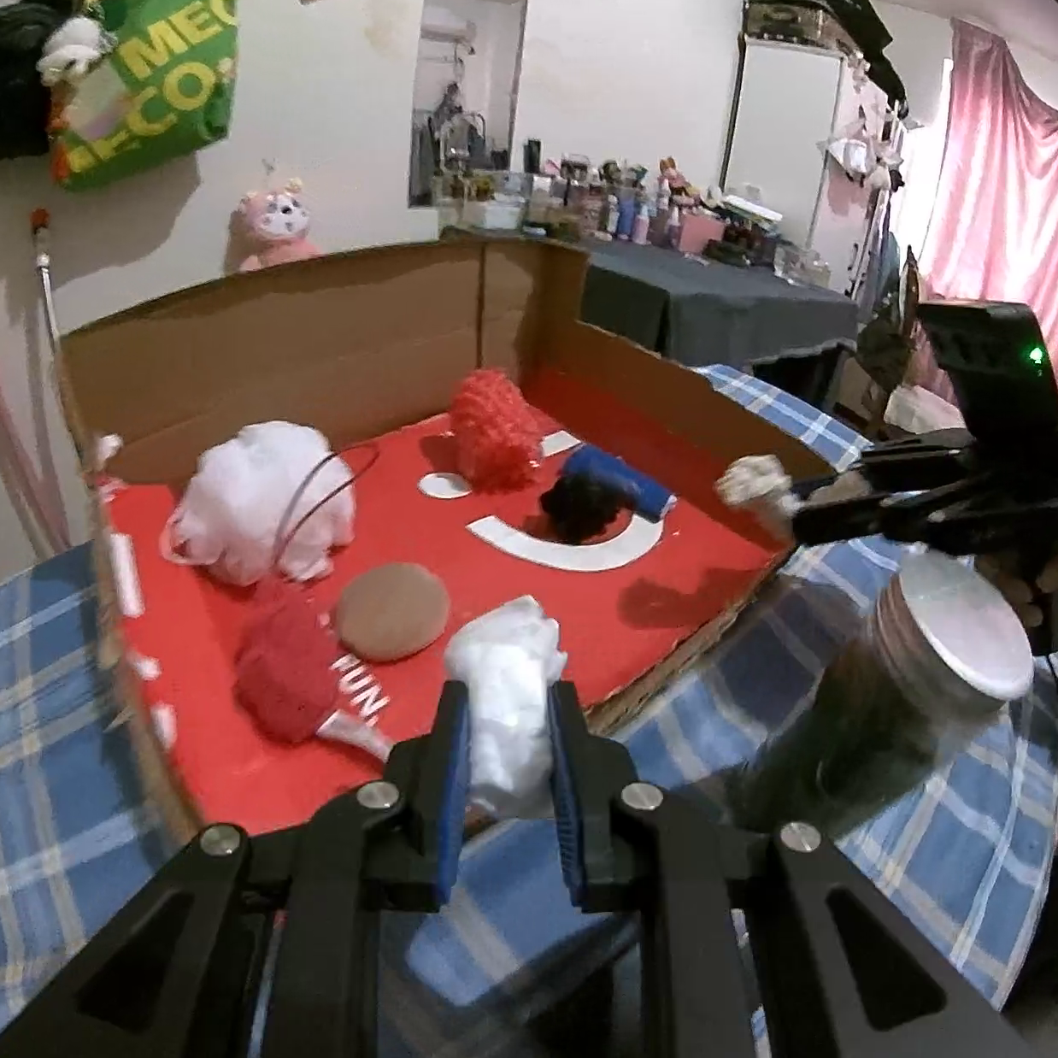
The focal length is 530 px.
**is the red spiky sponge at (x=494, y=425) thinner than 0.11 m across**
Yep

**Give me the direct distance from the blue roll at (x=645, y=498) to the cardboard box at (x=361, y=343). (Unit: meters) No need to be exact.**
0.21 m

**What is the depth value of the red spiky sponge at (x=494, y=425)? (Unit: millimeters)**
310 mm

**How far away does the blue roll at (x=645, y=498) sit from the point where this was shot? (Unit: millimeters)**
322 mm

